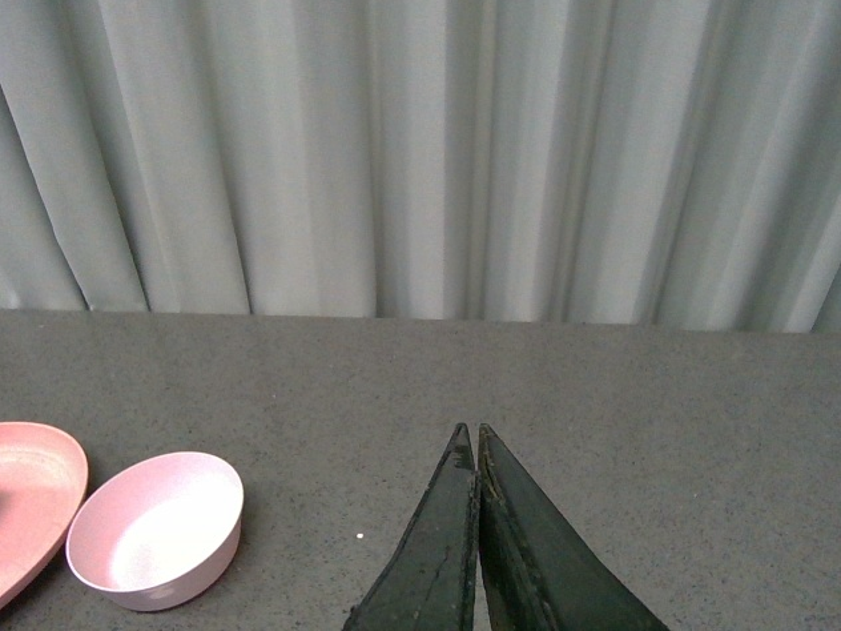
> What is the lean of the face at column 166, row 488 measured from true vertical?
about 20°
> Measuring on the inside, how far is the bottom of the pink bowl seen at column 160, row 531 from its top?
about 4.6 centimetres
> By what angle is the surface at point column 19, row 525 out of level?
about 0°
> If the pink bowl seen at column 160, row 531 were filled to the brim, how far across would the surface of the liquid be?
about 11.0 centimetres
